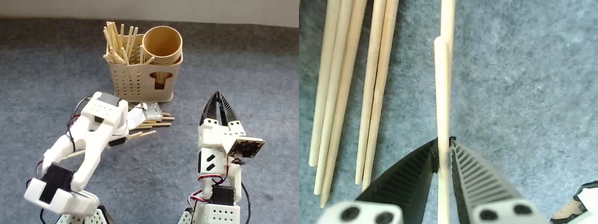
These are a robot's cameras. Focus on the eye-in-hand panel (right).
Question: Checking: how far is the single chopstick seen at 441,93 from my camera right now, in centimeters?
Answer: around 10.9cm

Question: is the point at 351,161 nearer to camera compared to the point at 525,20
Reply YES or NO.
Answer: NO

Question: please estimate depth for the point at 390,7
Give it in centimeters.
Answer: around 10.3cm

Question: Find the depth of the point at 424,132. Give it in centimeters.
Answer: around 14.5cm

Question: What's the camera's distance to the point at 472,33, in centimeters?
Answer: around 11.4cm

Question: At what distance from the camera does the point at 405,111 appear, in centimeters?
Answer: around 13.7cm

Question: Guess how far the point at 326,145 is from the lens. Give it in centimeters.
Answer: around 14.2cm

